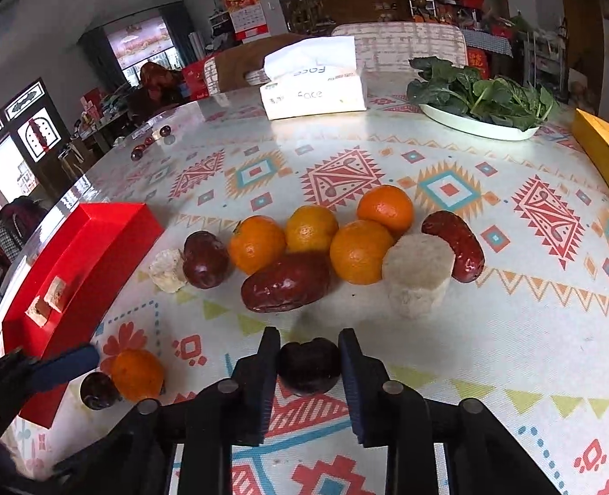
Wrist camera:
depth reading for the patterned desk at pixel (508, 344) ... 100 mm
larger camera distance the small white chunk at pixel (168, 270) or the tissue pack at pixel (313, 86) ... The tissue pack
measured depth of the surface at (386, 78) ... 435 mm
lens-to-long jujube at pixel (455, 246) distance ... 120 mm
estimated depth of the big jujube at pixel (286, 282) ... 128 mm
camera depth of the dark red jujube at pixel (309, 369) ... 101 mm
lens-to-red tray at pixel (105, 235) distance ... 266 mm
